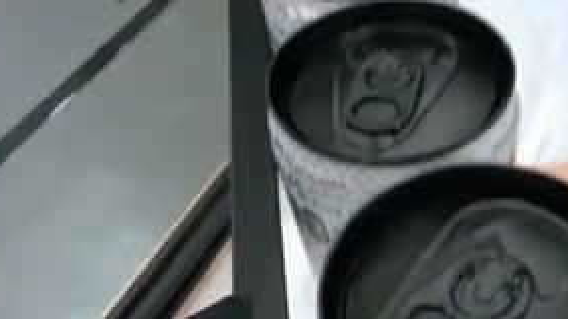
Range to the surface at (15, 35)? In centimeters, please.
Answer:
231.5 cm.
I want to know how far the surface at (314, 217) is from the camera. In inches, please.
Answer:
5.8 in.
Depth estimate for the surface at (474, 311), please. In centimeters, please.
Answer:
10.1 cm.
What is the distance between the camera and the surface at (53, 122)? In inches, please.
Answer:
77.6 in.
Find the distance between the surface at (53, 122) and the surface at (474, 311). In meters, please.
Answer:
1.986 m.
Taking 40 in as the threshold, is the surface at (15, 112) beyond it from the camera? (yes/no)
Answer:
Yes.
